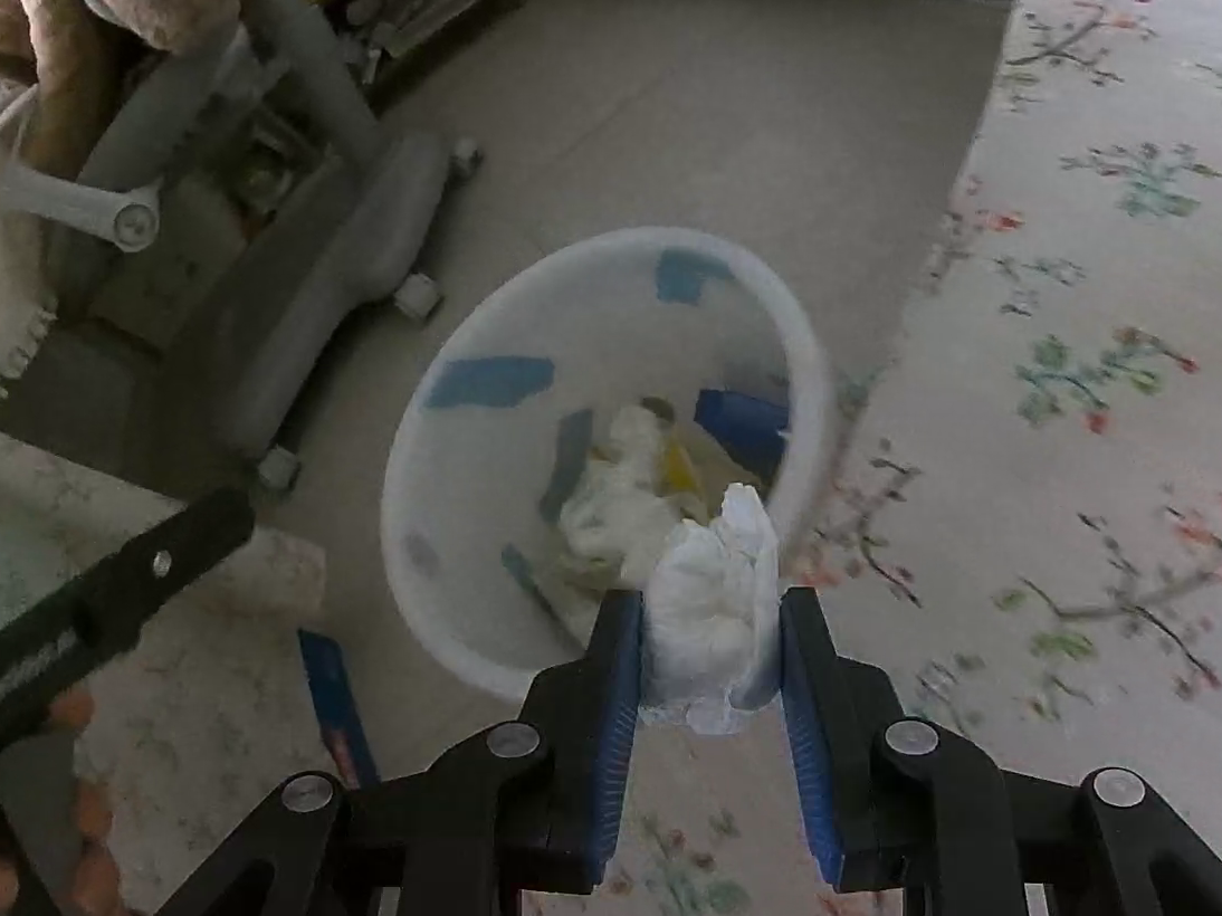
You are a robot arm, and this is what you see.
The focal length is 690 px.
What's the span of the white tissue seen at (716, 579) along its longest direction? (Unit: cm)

3.9 centimetres

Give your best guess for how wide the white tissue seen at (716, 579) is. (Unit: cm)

2.4 centimetres

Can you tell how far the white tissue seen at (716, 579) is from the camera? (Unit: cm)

12.1 centimetres

